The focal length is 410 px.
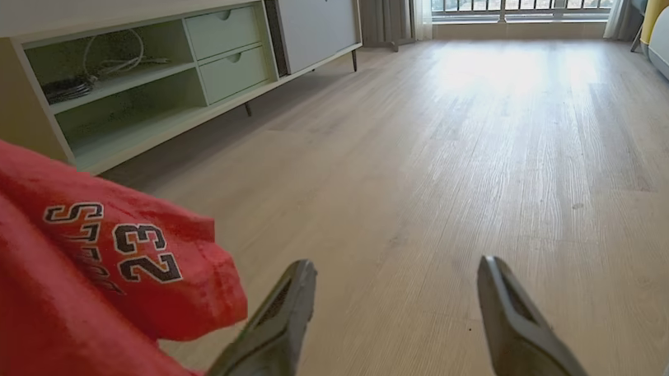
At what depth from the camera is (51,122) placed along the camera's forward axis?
3.635 ft

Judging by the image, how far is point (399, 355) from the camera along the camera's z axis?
689 mm

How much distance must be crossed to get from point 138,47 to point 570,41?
9.673ft

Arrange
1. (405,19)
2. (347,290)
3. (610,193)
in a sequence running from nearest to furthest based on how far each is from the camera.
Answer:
(347,290) < (610,193) < (405,19)

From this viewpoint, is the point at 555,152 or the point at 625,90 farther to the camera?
the point at 625,90

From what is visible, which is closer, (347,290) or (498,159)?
(347,290)

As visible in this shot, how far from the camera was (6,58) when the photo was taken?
1041mm

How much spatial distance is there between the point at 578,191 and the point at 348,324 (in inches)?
30.24

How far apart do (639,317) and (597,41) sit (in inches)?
115.00

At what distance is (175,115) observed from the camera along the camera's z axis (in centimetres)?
153.9

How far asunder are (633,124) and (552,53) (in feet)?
4.793

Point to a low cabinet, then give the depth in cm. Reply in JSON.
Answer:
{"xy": [194, 64], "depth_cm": 150.9}

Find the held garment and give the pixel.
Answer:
(30, 280)

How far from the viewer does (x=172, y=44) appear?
149.6 cm

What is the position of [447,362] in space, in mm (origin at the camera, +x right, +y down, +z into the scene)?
(190, 295, 655)

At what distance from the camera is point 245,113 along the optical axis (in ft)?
6.932

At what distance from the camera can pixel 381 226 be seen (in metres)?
1.055

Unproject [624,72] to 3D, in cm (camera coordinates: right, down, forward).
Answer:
(158.3, -63.8, 204.2)

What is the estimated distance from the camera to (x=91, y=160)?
1.232 m
